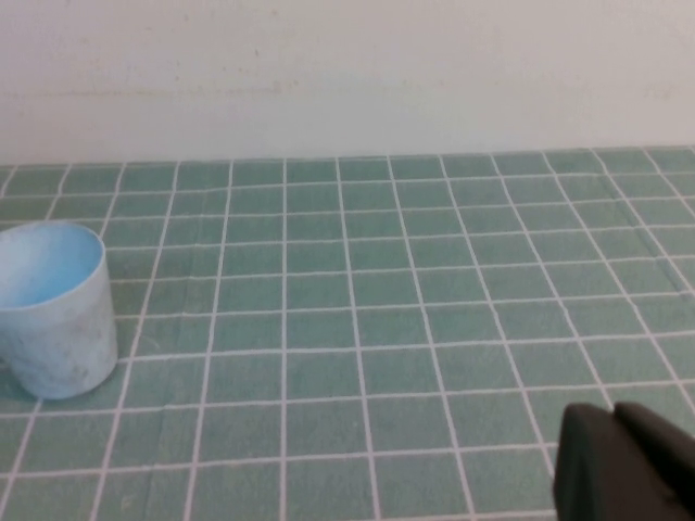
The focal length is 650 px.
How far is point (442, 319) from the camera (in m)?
0.439
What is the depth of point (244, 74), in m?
0.534
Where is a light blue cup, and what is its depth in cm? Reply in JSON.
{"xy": [54, 309], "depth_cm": 33.1}
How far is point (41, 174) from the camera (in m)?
0.553
